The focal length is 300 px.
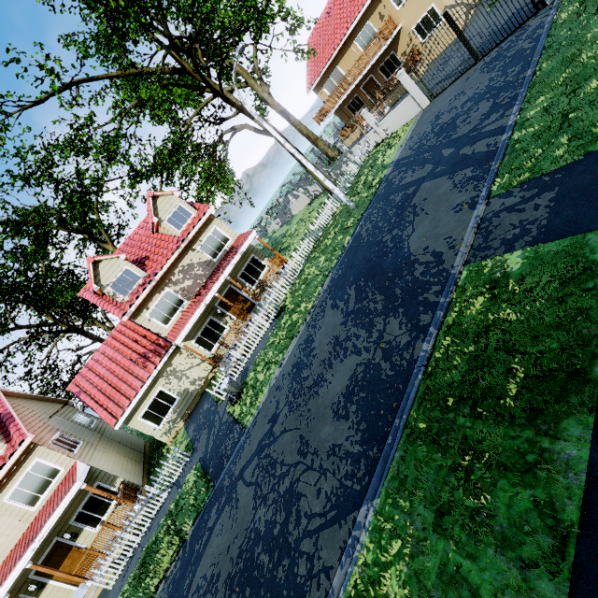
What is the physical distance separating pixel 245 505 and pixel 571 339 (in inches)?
342

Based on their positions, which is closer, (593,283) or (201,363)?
(593,283)

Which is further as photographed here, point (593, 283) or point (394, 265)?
point (394, 265)

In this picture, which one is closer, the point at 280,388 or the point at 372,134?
the point at 280,388

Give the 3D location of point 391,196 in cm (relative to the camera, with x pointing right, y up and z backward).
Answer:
(424, 467, -1365)

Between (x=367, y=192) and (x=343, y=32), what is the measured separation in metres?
18.9

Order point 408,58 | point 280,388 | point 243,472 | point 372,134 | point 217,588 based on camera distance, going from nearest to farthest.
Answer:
point 217,588, point 243,472, point 280,388, point 372,134, point 408,58

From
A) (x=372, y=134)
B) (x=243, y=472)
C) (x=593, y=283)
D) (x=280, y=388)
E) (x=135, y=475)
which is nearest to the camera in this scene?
(x=593, y=283)

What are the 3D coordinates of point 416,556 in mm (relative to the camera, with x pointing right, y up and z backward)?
(1701, -3733, -4336)

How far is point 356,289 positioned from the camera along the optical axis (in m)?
11.0

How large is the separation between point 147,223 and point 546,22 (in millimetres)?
22596

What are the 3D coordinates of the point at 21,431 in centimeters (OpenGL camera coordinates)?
(-1311, -626, -1415)

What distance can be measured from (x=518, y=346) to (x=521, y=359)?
0.30 meters

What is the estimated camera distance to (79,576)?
13172mm

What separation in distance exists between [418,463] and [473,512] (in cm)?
109

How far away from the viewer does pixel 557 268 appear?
5.17 metres

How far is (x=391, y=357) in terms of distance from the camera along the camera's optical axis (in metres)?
7.32

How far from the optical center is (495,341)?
5.28 meters

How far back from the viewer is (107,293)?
53.6 ft

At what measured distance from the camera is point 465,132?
1148cm

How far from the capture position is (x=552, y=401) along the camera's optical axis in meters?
4.08

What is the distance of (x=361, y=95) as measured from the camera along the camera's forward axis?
29656 millimetres

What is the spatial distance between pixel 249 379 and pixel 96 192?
25.4 metres
